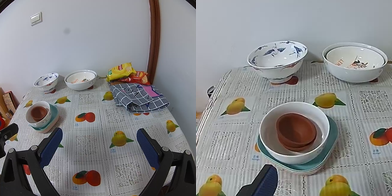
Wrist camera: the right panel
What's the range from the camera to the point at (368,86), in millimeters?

490 millimeters

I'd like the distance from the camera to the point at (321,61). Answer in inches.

25.0 inches

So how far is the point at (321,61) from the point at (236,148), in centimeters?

41.3 centimeters

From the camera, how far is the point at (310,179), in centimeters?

30.4 centimeters

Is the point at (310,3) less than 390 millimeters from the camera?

nope

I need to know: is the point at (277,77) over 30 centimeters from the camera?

yep

